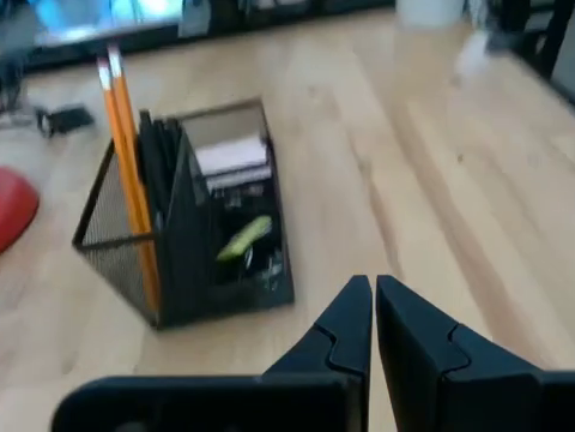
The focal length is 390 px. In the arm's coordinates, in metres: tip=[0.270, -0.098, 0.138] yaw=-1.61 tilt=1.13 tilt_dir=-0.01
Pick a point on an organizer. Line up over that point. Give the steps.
Organizer: pixel (211, 288)
Spot straight below the gripper: below the image
Error right in the image ≈ -0.101 m
Error up in the image ≈ 0.089 m
Image right, in the arm's axes = (cos(yaw), sin(yaw)) = (cos(-1.61), sin(-1.61)) = (-0.039, -0.999)
Image up, in the arm's axes = (-sin(yaw), cos(yaw)) = (0.999, -0.039)
Move = error right × image right + error up × image up = -0.101 × (-0.039, -0.999) + 0.089 × (0.999, -0.039) = (0.093, 0.097) m
New position = tip + move = (0.270, -0.098) + (0.093, 0.097) = (0.363, -0.001) m
Distance to move = √(0.093² + 0.097²) = 0.134 m
Already lined up (within 0.02 m)? 0.134 ≥ 0.02, so no
